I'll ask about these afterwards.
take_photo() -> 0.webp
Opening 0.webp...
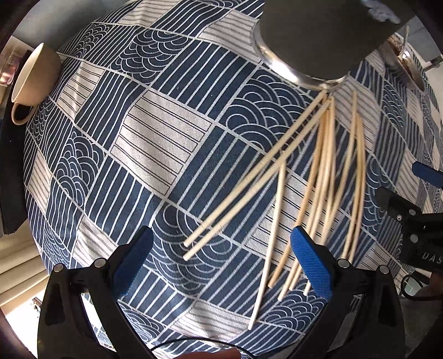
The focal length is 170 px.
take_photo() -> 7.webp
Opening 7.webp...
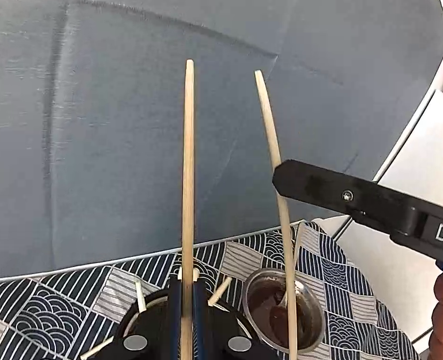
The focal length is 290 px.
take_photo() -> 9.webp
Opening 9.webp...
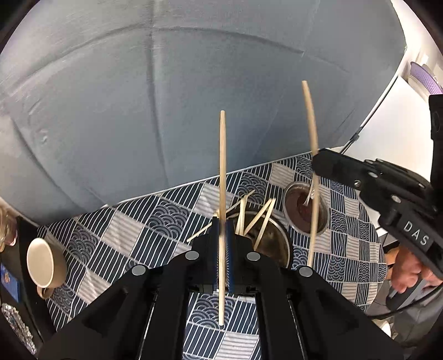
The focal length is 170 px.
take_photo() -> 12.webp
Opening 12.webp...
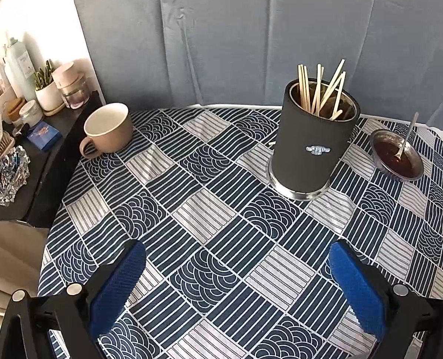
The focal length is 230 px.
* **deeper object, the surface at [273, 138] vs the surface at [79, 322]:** The surface at [273, 138]
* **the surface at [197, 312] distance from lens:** 0.26 m
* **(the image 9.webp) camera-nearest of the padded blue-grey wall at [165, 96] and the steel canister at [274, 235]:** The padded blue-grey wall
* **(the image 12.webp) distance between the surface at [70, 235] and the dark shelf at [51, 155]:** 0.16 m
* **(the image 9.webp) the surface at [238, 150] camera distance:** 0.34 m
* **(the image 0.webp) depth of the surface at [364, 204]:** 0.13 m
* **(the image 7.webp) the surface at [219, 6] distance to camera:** 0.21 m
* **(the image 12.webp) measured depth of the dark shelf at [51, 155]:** 0.35 m
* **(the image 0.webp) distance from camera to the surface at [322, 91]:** 0.13 m
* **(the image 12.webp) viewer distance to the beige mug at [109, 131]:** 0.38 m
